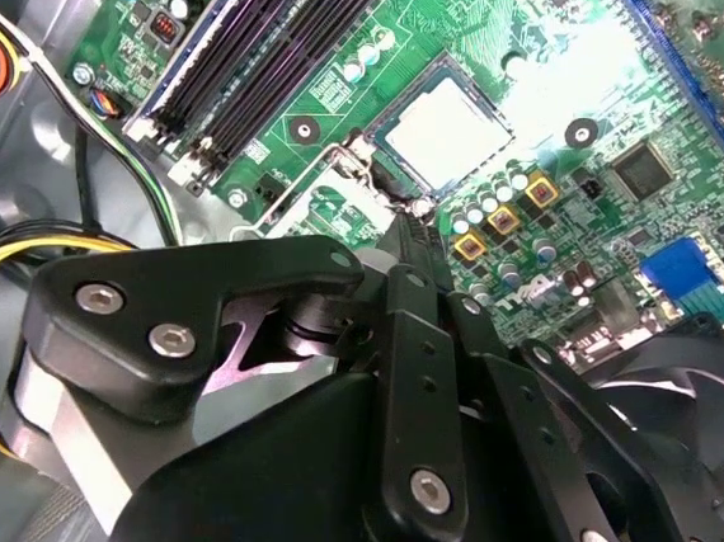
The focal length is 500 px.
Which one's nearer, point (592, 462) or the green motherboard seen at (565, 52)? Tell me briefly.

Point (592, 462) is in front.

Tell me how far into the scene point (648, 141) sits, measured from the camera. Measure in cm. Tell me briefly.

That's 18.7 centimetres.

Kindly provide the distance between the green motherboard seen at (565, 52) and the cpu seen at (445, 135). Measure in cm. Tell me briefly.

Estimated: 4.9 centimetres.

